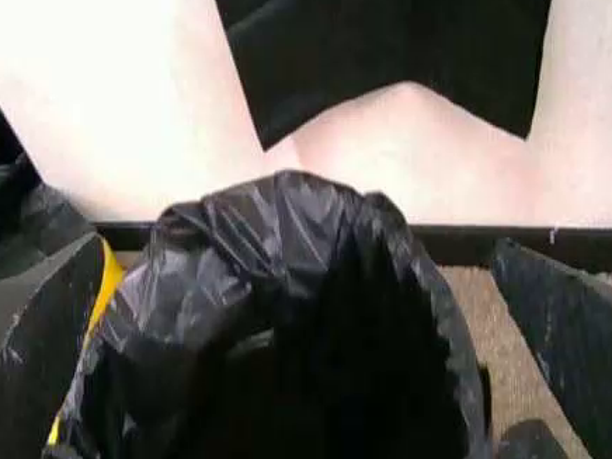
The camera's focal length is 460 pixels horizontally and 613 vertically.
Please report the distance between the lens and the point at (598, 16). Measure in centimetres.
40.2 cm
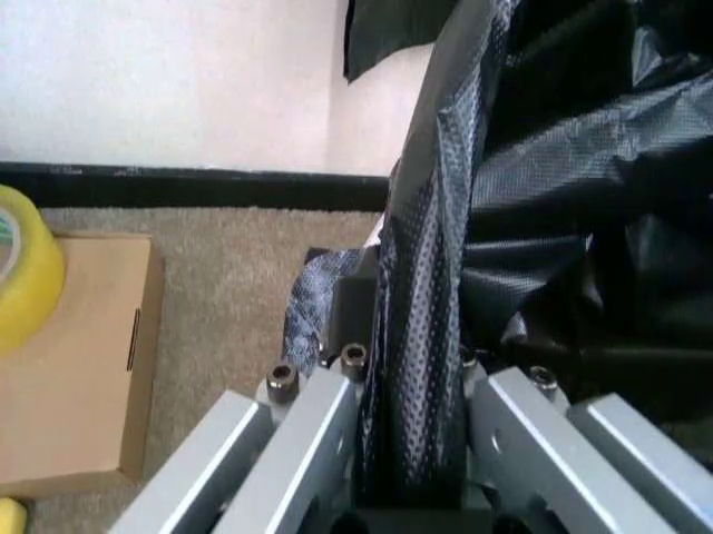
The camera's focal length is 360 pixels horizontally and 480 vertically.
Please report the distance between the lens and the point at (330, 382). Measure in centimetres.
8.5 cm
